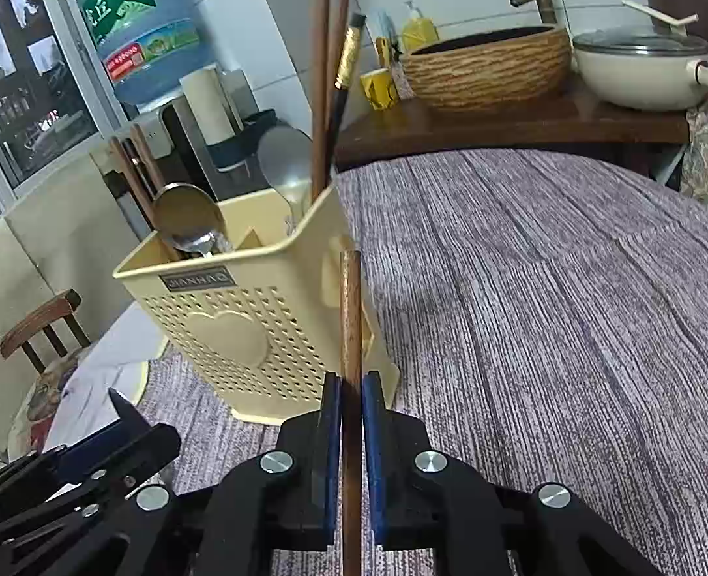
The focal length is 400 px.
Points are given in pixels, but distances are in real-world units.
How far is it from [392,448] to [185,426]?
288 millimetres

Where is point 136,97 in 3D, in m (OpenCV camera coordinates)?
(-0.528, -0.461, 0.792)

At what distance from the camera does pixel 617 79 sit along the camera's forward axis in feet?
1.59

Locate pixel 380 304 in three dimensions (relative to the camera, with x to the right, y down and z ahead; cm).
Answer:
(2.3, 1.4, 35.7)

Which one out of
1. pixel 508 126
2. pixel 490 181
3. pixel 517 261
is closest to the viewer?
pixel 517 261

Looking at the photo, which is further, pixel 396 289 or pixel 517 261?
pixel 396 289

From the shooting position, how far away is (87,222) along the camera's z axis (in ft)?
2.90

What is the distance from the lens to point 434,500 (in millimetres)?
70

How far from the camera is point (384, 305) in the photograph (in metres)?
0.35

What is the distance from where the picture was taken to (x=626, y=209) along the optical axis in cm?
34.0

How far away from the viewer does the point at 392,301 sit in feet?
1.16

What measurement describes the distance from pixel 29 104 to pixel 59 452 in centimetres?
112.3

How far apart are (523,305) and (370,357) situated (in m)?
0.14

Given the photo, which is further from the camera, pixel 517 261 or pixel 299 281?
pixel 517 261

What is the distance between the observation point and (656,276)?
26.1 centimetres

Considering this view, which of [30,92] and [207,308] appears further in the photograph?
[30,92]

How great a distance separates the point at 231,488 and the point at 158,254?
224 millimetres

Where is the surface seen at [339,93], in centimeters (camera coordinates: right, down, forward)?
(-0.7, -9.4, 17.8)

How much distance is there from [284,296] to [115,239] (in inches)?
39.38

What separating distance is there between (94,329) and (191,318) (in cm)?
91.5

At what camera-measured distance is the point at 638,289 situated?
259mm

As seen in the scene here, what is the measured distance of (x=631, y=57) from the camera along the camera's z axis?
43.4 centimetres

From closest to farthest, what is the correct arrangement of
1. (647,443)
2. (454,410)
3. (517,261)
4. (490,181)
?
(647,443) < (454,410) < (517,261) < (490,181)
